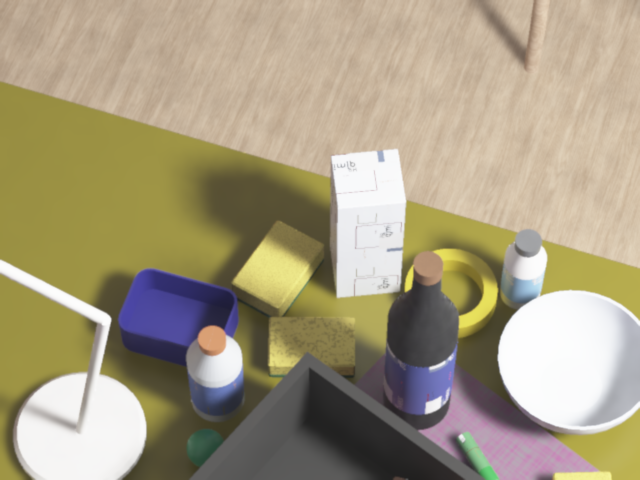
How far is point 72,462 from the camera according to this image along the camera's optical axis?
222.1 cm

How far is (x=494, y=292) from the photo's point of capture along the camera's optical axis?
232.6cm

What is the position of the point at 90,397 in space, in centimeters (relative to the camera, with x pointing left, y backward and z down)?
(24.4, -214.5, 16.8)

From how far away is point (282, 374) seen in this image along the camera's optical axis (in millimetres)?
2291

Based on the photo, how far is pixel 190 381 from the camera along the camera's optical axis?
2218mm

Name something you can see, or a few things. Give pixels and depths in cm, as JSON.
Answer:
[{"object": "ball", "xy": [203, 445], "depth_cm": 220.5}]

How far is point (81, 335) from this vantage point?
2.32m

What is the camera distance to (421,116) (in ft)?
11.93

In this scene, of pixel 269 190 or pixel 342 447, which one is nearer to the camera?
pixel 342 447

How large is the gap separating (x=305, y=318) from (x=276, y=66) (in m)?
1.45

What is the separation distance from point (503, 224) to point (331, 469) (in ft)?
4.43

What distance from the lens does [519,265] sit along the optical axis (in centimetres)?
226.8

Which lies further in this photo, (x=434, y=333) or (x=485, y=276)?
(x=485, y=276)

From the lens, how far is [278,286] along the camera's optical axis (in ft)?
7.60

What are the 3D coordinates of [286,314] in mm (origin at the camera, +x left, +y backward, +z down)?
(39, -2339, 86)

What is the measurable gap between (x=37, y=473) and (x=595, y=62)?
70.53 inches

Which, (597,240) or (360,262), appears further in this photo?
(597,240)

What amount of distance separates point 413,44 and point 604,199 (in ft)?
1.55
